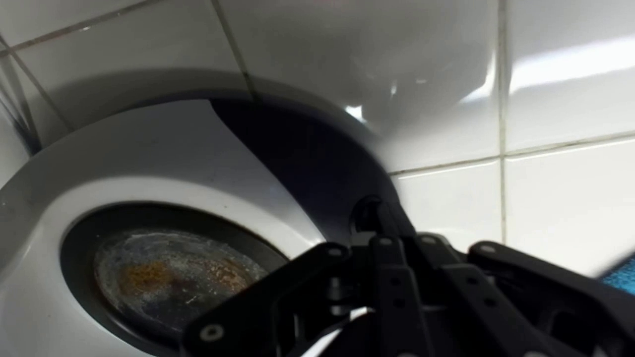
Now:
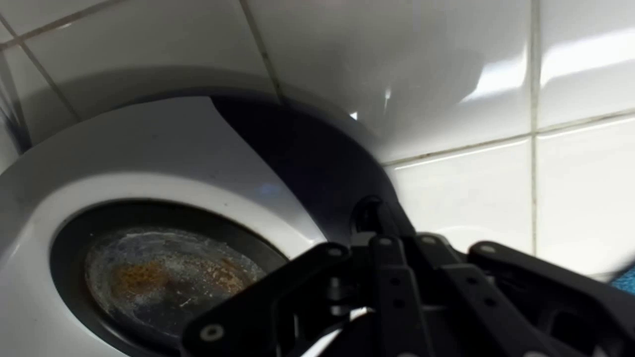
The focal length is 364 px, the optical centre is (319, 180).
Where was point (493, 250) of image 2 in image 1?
on the gripper
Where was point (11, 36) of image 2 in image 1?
[3, 47]
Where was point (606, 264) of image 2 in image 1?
hidden
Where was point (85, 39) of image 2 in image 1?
[73, 50]
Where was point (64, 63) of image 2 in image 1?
[54, 72]
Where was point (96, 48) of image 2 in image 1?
[84, 59]
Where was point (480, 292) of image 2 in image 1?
on the gripper
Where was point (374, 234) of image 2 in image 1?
on the gripper
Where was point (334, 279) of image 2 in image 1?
on the gripper
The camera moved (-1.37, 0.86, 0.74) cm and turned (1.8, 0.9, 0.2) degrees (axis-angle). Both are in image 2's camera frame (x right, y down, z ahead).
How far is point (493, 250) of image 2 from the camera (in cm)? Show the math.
Same point in image 1: it moves with the camera, so can't triangulate
Depth by eye ≈ 11.9 cm
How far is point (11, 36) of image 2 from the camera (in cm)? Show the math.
Same point in image 1: (3, 47)
Lens distortion: small
With the camera's turn undone = (3, 47) rotated by (-1.8, -0.9, -0.2) degrees = (-4, 59)
Shift in y = 59 - 36 = 23 px
Pixels from centre = 59 - 180 = -121 px
Depth = (focal length · move down - pixels from centre · move ahead) / shift = (364 · 0.86 - (-121) · 0.74) / 23 = (313.04 - (-89.54)) / 23 = 402.58 / 23 = 17.5 cm
